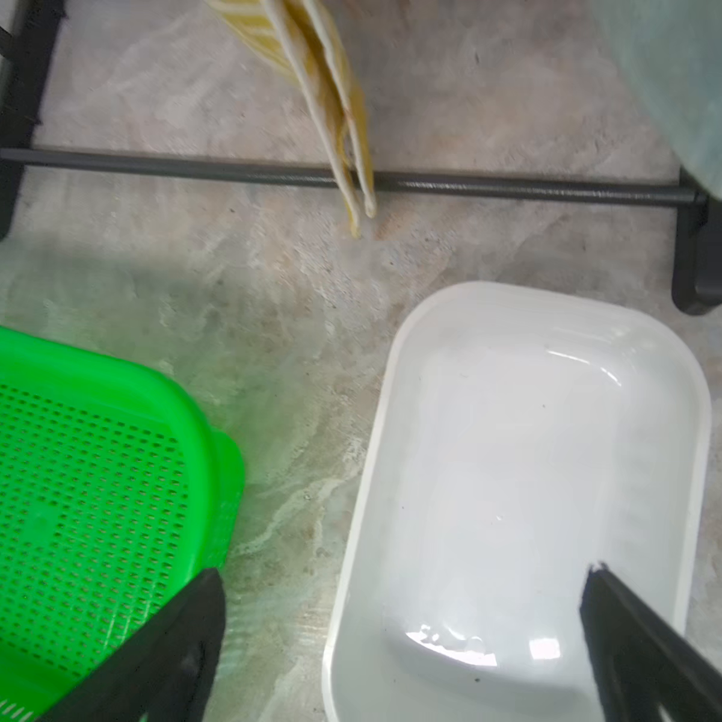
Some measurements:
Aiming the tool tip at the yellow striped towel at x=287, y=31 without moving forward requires 2in left and 5in up.
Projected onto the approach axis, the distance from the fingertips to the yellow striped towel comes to 5in.
